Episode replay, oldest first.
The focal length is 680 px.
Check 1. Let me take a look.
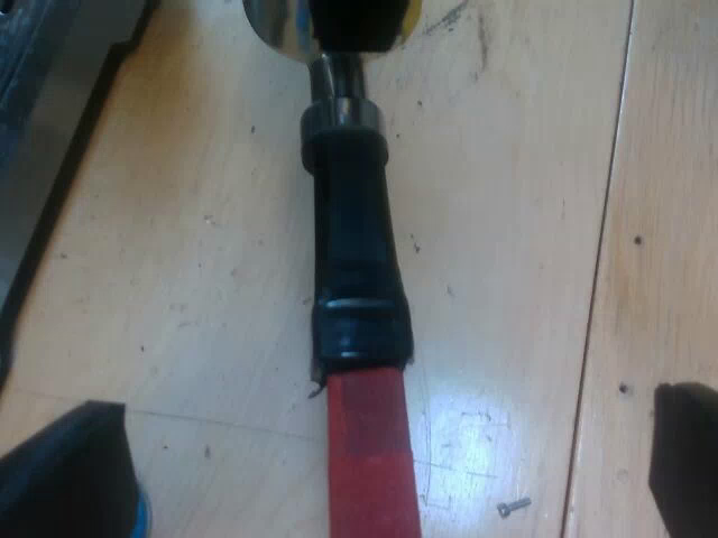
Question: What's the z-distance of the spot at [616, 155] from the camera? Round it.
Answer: 33 centimeters

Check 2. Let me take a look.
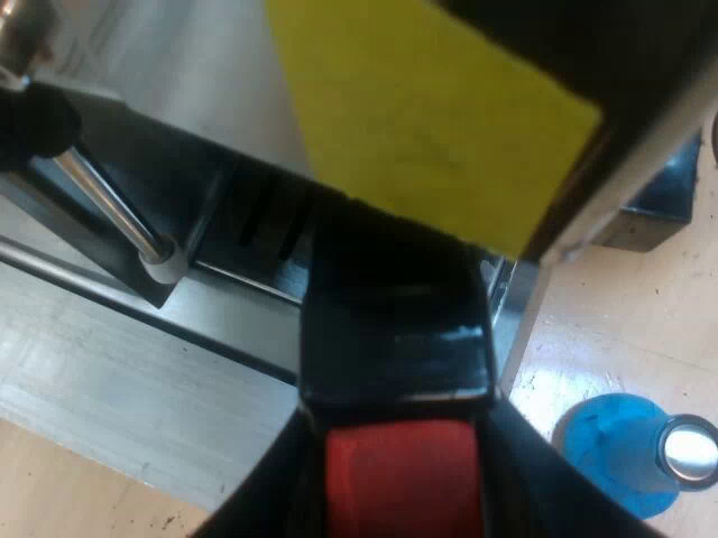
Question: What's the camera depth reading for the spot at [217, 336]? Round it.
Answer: 25 centimeters

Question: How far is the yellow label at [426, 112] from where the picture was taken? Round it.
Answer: 6 centimeters

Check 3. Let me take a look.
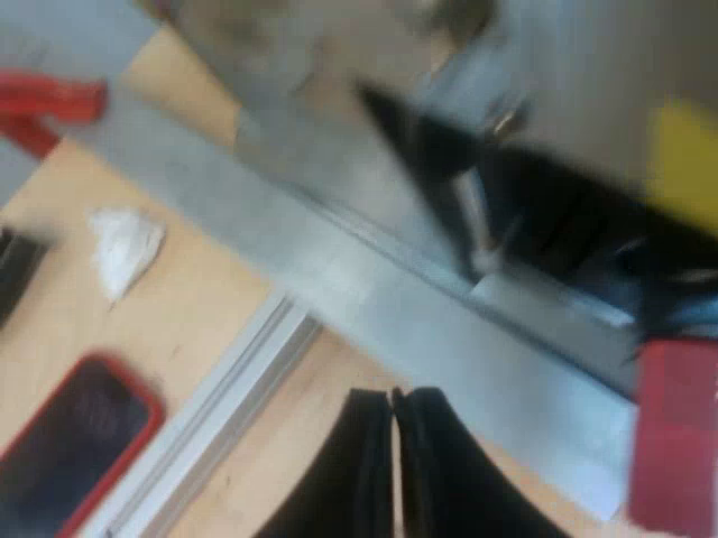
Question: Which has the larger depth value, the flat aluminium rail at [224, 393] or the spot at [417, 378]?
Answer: The flat aluminium rail at [224, 393]

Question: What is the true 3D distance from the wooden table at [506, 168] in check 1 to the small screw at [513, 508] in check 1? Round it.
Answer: 15 centimeters

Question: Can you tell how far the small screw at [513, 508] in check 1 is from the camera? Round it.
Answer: 27 centimeters

